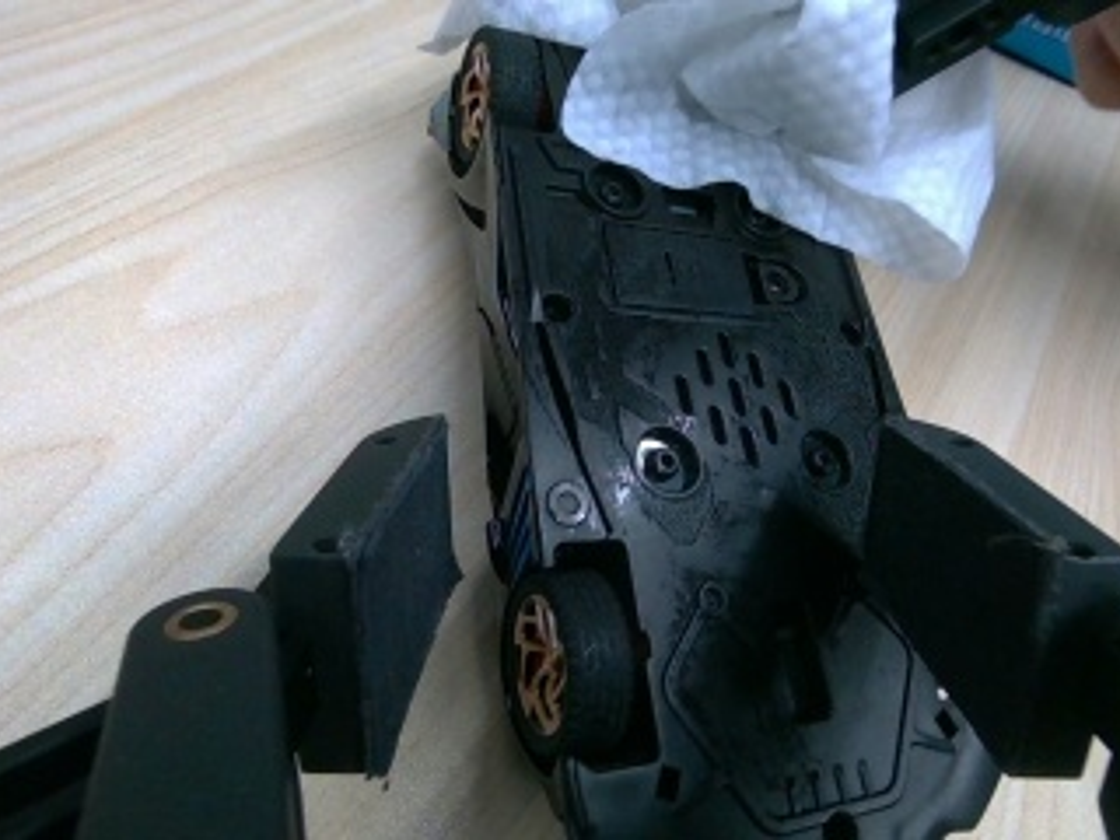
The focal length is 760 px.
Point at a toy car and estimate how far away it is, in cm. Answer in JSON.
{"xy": [733, 708], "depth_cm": 8.3}
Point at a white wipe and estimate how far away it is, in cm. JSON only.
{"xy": [733, 89], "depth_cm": 11.7}
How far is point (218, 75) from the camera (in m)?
0.16
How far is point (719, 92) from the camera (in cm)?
11.9
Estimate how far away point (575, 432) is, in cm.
9.3
